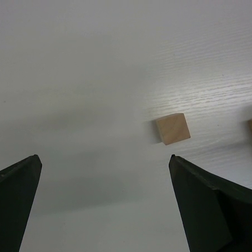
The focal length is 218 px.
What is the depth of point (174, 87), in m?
0.27
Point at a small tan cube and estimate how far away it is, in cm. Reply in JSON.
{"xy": [173, 128], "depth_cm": 24.4}
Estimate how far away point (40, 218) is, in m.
0.30
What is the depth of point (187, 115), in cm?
27.0
